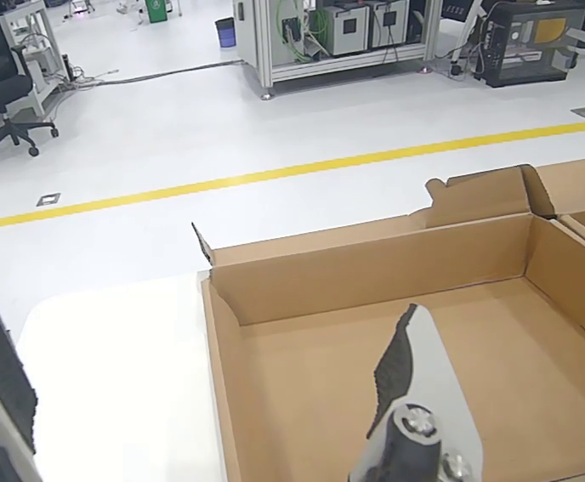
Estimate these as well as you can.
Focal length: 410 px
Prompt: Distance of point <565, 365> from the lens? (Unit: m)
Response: 0.36 m

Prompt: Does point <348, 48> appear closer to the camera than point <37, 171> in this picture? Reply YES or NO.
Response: NO

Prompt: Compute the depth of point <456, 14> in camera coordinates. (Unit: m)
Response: 3.25 m

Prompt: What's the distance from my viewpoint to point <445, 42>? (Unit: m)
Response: 3.50 m

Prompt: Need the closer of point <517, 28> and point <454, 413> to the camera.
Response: Point <454, 413>

